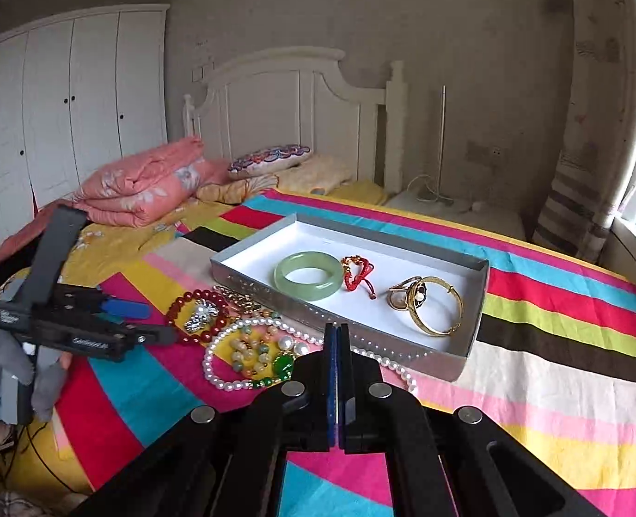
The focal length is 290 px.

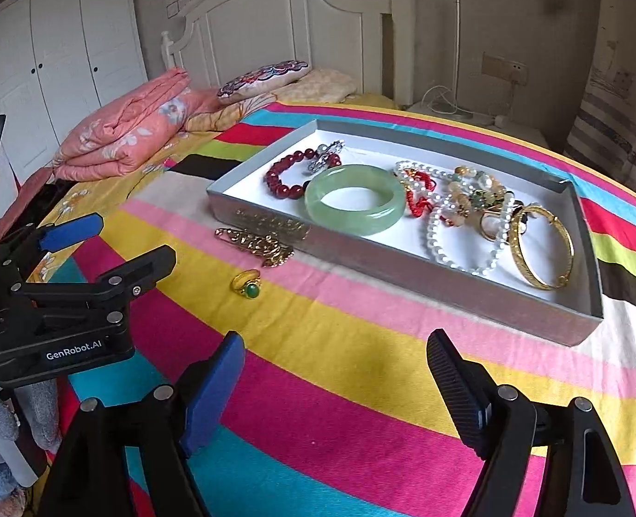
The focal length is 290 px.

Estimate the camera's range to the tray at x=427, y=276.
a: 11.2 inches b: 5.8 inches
b
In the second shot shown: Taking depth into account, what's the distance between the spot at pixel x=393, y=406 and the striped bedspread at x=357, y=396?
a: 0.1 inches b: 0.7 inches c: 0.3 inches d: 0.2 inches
b
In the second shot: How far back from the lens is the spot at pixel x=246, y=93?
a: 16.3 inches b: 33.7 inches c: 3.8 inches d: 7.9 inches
b
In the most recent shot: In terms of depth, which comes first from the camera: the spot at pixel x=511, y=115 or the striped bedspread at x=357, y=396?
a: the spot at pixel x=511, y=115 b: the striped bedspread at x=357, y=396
b
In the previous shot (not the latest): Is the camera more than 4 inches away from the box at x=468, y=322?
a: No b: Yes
b
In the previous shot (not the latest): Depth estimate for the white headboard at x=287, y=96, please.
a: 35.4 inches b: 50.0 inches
b
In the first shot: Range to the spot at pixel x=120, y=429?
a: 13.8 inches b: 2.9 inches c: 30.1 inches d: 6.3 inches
d
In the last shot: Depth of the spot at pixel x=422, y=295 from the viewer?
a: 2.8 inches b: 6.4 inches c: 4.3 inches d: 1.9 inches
b
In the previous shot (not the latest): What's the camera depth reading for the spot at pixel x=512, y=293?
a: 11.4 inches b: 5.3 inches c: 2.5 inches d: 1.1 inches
a
